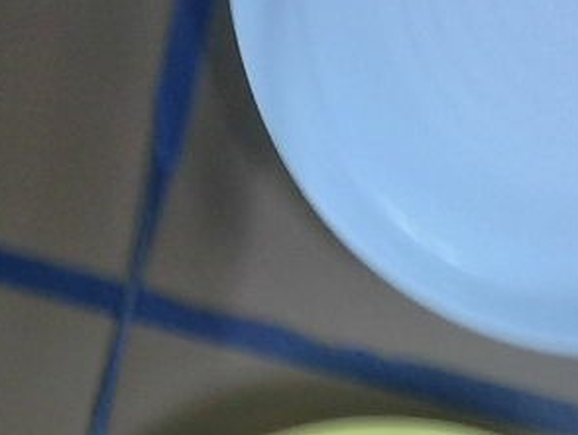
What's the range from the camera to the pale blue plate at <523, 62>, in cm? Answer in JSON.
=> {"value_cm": 24.8}
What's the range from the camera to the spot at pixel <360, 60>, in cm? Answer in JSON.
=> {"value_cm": 24.4}
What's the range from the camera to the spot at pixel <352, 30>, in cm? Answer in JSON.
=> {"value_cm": 24.4}
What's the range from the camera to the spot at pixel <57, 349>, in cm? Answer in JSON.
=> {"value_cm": 26.4}
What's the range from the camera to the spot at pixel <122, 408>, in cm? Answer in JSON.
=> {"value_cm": 26.6}
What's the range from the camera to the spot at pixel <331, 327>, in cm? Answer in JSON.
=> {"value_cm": 26.2}
